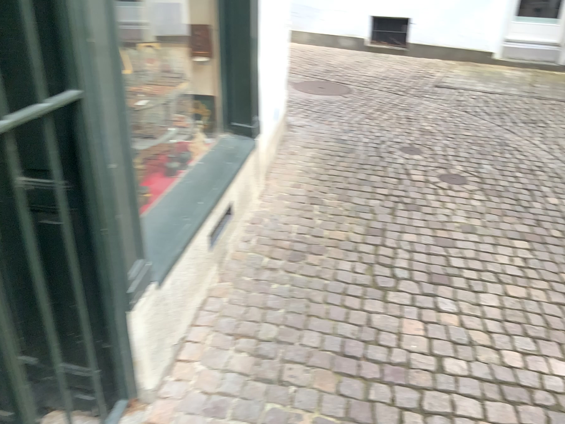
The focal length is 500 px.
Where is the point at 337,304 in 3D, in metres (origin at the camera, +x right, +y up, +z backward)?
(0.25, -0.42, -2.31)

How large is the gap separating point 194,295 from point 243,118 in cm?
128

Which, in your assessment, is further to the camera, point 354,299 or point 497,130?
point 497,130

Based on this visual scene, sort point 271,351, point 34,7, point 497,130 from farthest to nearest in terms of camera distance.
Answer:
point 497,130 → point 271,351 → point 34,7

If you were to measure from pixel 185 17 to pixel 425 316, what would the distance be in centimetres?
204

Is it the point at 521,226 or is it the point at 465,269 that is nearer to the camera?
the point at 465,269

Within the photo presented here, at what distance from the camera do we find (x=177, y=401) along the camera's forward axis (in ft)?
5.74

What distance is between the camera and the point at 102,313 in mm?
1580

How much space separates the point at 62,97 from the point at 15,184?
42 cm

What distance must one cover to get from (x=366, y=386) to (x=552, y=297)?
1185mm

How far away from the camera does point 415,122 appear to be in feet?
16.4

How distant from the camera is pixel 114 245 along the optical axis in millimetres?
1447

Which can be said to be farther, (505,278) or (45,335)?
(505,278)

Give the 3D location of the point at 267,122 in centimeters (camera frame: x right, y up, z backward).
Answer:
(-12, 73, -411)

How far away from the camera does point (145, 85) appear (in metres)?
2.60

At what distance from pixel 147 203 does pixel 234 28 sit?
120 centimetres

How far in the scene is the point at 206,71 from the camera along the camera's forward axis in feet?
9.64

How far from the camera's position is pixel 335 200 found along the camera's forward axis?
3.30 meters

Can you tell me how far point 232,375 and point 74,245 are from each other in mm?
764

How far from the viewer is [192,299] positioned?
213 centimetres

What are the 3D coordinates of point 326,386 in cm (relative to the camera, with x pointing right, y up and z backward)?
(16, -64, -186)

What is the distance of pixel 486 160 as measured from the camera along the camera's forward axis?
4136 mm

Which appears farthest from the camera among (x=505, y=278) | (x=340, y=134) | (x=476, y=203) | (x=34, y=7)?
(x=340, y=134)
